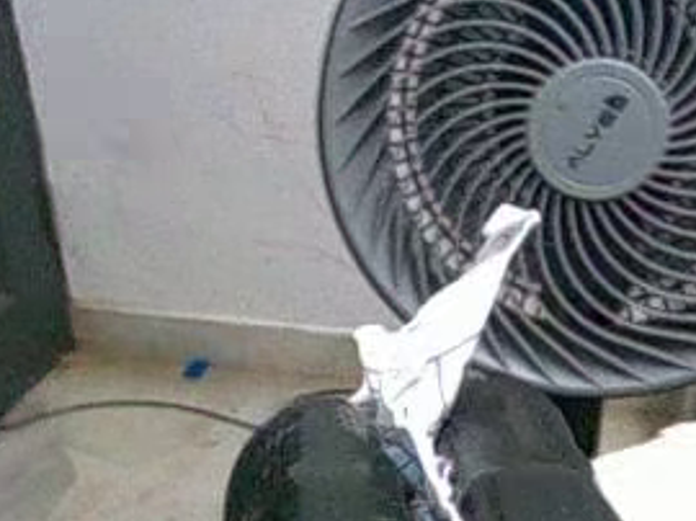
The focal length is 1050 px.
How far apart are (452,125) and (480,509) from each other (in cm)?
41.5

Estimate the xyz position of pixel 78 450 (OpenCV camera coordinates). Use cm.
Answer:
(-33.9, 23.9, 129.8)

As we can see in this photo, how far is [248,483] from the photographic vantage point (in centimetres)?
8.4

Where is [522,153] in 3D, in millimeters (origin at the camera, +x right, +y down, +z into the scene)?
(77, -46, 473)

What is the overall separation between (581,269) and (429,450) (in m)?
0.408

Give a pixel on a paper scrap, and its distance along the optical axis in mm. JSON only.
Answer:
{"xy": [436, 370], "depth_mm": 86}

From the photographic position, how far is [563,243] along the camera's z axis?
18.65 inches

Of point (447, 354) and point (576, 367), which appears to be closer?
point (447, 354)

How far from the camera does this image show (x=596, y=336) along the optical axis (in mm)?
477

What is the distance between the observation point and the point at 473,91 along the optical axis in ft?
1.535

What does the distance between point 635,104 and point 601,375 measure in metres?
0.119

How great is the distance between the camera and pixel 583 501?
0.073 meters

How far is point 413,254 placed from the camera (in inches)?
19.26

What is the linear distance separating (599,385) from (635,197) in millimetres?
84

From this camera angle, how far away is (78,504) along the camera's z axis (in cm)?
121.0

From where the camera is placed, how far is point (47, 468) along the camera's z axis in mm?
1269
